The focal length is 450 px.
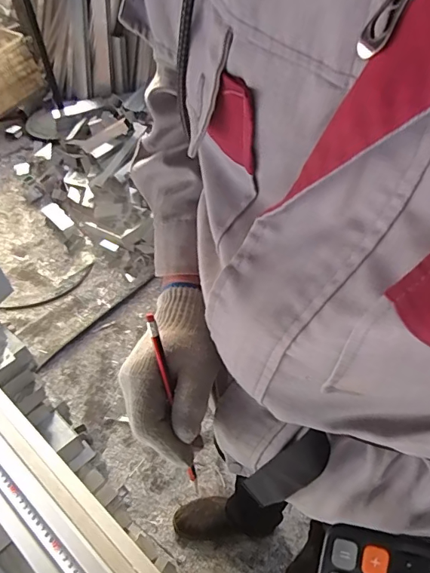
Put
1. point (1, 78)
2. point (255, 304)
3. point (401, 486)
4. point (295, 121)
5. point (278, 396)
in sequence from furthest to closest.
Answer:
point (1, 78)
point (401, 486)
point (278, 396)
point (255, 304)
point (295, 121)

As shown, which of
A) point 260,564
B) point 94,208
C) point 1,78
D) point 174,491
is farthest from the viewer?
point 1,78

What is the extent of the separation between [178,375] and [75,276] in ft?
4.811

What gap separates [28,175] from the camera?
2.152 meters

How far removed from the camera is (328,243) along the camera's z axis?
0.214 metres

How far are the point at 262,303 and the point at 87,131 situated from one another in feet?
7.042

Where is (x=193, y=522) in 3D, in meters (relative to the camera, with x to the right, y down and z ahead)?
(-0.054, 0.601, 1.068)

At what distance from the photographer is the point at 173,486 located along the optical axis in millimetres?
1171

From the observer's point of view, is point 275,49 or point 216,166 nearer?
point 275,49

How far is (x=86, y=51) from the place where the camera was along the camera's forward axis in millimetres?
2391

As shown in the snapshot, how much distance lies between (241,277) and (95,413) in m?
1.210

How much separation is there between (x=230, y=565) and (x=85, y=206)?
145.0 cm

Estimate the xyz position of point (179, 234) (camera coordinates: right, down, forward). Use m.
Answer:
(-0.033, -0.045, 0.413)

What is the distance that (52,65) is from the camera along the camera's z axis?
2.455 metres

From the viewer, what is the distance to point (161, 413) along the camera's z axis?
0.355 metres

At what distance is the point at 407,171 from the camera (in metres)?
0.178

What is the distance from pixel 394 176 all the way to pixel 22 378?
40.38 inches

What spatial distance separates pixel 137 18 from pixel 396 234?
19.8 cm

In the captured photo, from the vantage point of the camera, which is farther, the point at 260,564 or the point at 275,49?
the point at 260,564

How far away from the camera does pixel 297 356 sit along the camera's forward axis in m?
0.229

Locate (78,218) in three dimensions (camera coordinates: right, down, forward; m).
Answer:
(-0.566, -0.270, 1.890)

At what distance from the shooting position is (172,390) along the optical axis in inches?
14.34

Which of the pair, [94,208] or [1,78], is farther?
[1,78]
